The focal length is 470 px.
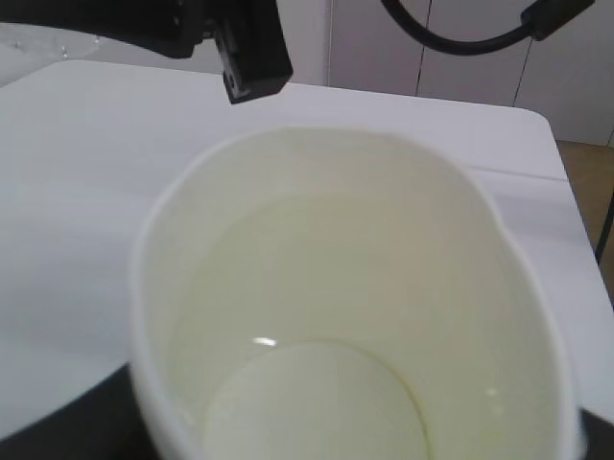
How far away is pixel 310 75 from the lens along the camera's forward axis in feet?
5.66

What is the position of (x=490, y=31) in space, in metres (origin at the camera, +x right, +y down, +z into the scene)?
(0.658, -0.658, 1.706)

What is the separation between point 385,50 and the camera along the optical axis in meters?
1.79

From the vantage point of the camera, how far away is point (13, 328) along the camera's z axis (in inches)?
9.59

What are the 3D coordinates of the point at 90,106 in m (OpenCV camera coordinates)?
(-0.213, -0.106, 0.469)

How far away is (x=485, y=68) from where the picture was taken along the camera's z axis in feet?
5.89

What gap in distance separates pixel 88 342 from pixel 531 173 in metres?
0.33

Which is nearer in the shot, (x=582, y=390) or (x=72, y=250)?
(x=582, y=390)

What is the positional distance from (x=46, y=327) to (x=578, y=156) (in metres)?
1.96

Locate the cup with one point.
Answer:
[355, 307]

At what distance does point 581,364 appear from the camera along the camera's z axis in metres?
0.23

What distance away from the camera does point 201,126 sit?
1.426 feet

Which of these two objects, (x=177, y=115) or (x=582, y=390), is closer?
(x=582, y=390)

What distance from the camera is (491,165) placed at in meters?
0.38

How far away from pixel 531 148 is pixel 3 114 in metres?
0.48

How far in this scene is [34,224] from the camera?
1.030 feet

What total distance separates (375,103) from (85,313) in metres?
0.34

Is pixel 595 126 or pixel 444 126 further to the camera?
pixel 595 126
